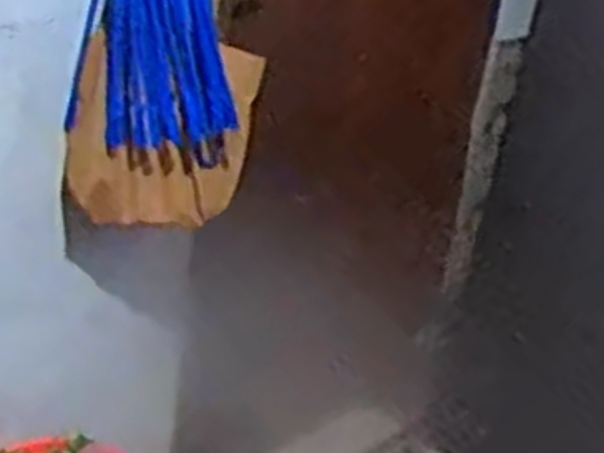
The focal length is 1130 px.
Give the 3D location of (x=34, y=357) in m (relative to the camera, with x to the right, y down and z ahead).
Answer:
(-0.439, 0.216, 1.830)

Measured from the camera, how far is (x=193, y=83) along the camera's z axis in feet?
5.668

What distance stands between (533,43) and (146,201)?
3.901 feet

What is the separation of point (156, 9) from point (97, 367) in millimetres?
645

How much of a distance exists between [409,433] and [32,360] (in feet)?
4.401

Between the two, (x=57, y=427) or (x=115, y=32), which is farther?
(x=57, y=427)

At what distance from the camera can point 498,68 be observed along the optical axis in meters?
2.704

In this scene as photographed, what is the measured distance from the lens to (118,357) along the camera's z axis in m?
2.008

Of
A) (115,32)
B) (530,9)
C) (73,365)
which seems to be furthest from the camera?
(530,9)

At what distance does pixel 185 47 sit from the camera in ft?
5.561

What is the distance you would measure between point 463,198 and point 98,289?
1208 mm

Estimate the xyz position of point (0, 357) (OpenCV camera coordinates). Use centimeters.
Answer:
(-48.3, 21.1, 178.6)

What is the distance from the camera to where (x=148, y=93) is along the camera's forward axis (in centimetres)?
170.2

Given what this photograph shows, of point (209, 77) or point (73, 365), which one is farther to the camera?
point (73, 365)

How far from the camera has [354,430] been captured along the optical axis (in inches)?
111.64

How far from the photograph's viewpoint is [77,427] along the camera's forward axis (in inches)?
76.27

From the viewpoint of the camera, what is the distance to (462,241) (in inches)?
114.46

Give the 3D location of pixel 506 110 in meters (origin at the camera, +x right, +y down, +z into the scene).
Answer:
(0.483, -0.276, 2.730)

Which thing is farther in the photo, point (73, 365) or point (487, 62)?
point (487, 62)

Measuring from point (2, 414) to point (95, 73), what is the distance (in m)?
0.586

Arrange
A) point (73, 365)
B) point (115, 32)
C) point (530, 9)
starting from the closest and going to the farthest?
point (115, 32), point (73, 365), point (530, 9)

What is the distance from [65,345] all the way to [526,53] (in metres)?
1.324

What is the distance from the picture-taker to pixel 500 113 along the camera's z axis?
2.753 metres
